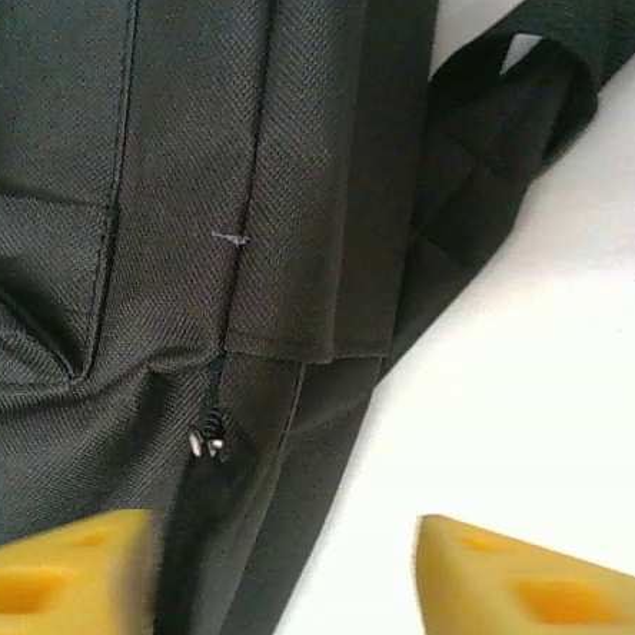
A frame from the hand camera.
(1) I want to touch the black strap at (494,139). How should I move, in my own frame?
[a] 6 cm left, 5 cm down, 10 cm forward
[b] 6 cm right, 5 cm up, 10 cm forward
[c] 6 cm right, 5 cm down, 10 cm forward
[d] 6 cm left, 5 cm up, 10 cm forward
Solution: b
